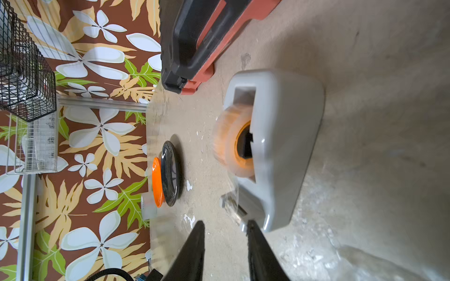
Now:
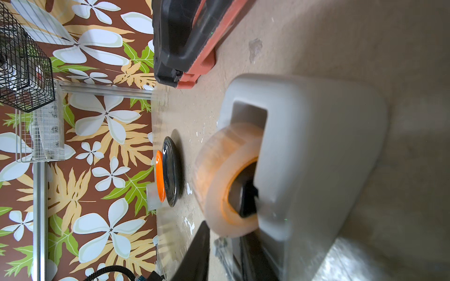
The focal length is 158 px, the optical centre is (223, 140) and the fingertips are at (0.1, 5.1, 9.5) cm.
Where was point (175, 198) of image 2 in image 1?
[175, 197]
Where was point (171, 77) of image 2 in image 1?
[176, 84]
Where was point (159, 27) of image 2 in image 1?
[170, 45]
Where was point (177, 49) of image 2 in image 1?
[185, 61]
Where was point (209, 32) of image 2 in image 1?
[212, 48]
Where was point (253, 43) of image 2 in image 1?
[244, 56]
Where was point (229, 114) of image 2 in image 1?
[232, 97]
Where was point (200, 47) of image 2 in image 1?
[205, 59]
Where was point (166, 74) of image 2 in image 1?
[173, 82]
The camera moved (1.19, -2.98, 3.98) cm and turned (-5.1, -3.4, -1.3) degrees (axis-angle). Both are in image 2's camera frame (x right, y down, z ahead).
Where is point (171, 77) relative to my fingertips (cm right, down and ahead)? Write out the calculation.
Match in image 1: (176, 84)
Lens distortion: small
Corrected for the turn = (176, 84) rotated by (5.1, 3.4, 1.3) degrees = (186, 68)
Disparity in x = 186 - 171 = 15 px
Pixels from centre = 186 - 223 = -37 px
Depth = (focal length * move right - pixels from centre * move ahead) / disparity = (158 * 1.19 - (-37) * 3.98) / 15 = (188.02 - (-147.26)) / 15 = 335.28 / 15 = 22.4 cm
Right of the camera ≈ -7.4 cm
Down from the camera ≈ -8.3 cm
From the fingertips = (right, down, depth) - fingertips = (-7.4, -8.3, 22.4) - (0.1, 5.1, 9.5) = (-7.5, -13.4, 12.9) cm
Between the fingers? no
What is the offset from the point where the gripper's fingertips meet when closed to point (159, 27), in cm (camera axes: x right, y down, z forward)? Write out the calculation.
Match in image 1: (170, 45)
Lens distortion: small
Corrected for the turn = (170, 45) rotated by (5.1, 3.4, 1.3) degrees = (180, 26)
Disparity in x = 180 - 159 = 21 px
Pixels from centre = 180 - 223 = -43 px
Depth = (focal length * move right - pixels from centre * move ahead) / disparity = (158 * 1.19 - (-43) * 3.98) / 21 = (188.02 - (-171.14)) / 21 = 359.16 / 21 = 17.1 cm
Right of the camera ≈ -7.0 cm
Down from the camera ≈ -11.4 cm
From the fingertips = (right, down, depth) - fingertips = (-7.0, -11.4, 17.1) - (0.1, 5.1, 9.5) = (-7.1, -16.5, 7.6) cm
Between the fingers? no
